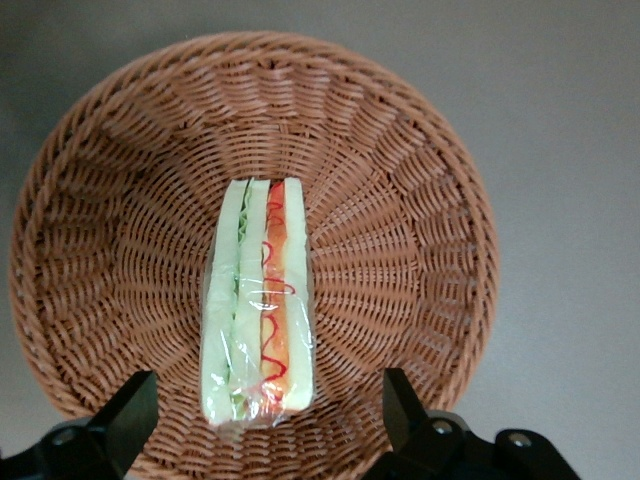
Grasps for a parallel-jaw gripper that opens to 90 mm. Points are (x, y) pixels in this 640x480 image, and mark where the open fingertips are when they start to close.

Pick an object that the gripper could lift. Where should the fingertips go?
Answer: [[171, 333], [345, 329]]

